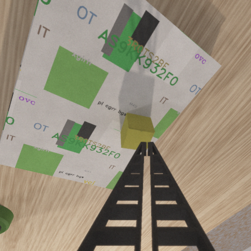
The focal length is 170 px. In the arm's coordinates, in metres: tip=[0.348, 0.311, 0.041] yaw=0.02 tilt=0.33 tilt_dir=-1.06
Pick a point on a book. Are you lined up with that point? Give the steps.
Book: pixel (96, 86)
Spot straight below the gripper: (145, 139)
Gap right in the picture ≈ -0.045 m
Gap up in the picture ≈ 0.051 m
Picture right, in the arm's axes = (cos(yaw), sin(yaw)) = (cos(0.02), sin(0.02)) = (1.000, 0.020)
Picture up, in the arm's axes = (-sin(yaw), cos(yaw)) = (-0.020, 1.000)
Move = gap right · picture right + gap up · picture up = -0.045 · (1.000, 0.020) + 0.051 · (-0.020, 1.000) = (-0.046, 0.050) m
New position = tip + move = (0.348, 0.311) + (-0.046, 0.050) = (0.302, 0.361) m
Length of the move = √((-0.046)² + 0.050²) = 0.068 m
Lined up (within 0.02 m)? 0.068 ≥ 0.02, so no
